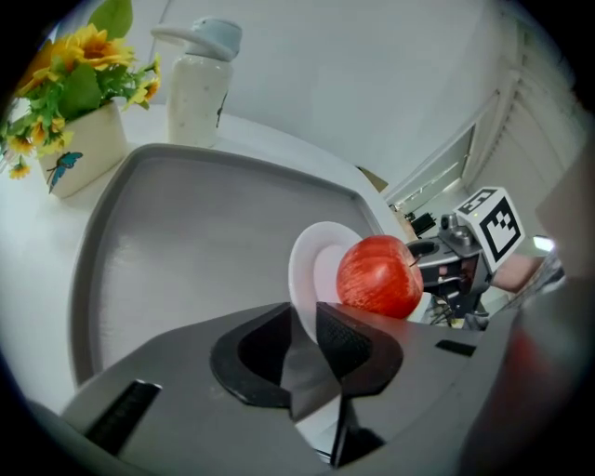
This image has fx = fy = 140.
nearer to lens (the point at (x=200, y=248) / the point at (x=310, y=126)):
The point at (x=200, y=248).
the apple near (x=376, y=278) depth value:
3.8in.
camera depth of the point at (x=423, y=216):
120.0in.
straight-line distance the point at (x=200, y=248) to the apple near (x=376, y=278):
5.5in.
